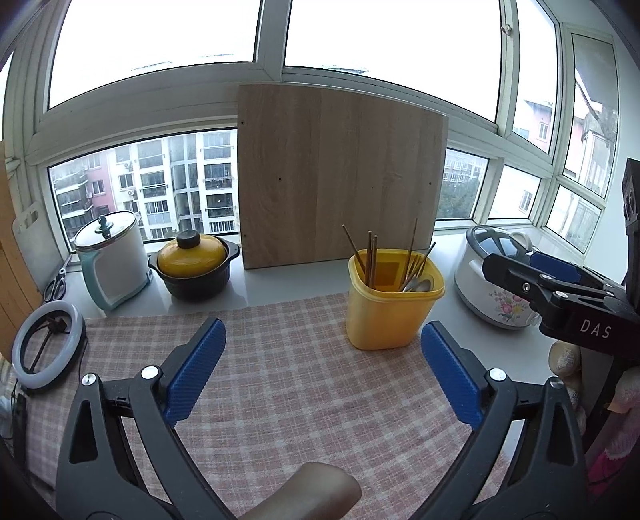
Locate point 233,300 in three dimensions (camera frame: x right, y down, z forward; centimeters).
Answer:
(-17.5, 9.3, 47.1)

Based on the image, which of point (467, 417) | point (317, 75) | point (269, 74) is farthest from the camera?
point (317, 75)

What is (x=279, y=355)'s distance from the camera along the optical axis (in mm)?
374

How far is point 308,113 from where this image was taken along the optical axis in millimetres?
454

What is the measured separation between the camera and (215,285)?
1.492ft

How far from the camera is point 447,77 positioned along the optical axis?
0.586m

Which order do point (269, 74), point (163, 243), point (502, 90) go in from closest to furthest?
point (269, 74), point (163, 243), point (502, 90)

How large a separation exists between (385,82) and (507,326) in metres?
0.676

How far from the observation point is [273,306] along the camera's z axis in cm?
46.6

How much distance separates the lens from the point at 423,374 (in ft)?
1.162

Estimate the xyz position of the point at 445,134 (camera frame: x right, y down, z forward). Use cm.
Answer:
(35.1, -33.8, 57.5)

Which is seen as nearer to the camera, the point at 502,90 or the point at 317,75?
the point at 317,75

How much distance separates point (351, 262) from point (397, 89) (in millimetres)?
526

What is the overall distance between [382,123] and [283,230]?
0.344 meters

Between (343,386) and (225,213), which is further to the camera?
(225,213)

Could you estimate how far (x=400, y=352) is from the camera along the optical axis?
0.395 metres

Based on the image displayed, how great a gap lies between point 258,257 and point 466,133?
73.3 cm

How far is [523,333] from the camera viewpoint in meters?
0.425

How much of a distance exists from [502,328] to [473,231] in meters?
0.244

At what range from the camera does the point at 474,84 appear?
0.621 m

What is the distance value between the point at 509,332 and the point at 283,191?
616mm

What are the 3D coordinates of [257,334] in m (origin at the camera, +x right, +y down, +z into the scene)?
(-0.111, 0.140, 0.404)
